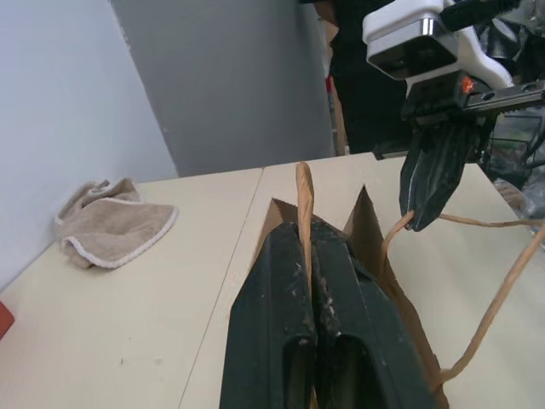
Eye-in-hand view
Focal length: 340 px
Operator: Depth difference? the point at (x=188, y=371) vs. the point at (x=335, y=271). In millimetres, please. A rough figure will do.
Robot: 275 millimetres
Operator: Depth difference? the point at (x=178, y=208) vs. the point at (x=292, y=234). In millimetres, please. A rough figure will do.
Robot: 565 millimetres
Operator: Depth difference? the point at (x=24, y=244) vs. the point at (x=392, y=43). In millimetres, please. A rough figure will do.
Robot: 387 millimetres
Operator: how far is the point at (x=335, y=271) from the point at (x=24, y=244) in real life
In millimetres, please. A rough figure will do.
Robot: 662 millimetres
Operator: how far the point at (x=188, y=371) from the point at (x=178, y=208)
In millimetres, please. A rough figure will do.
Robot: 354 millimetres
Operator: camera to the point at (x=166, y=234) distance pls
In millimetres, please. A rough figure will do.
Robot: 572 millimetres
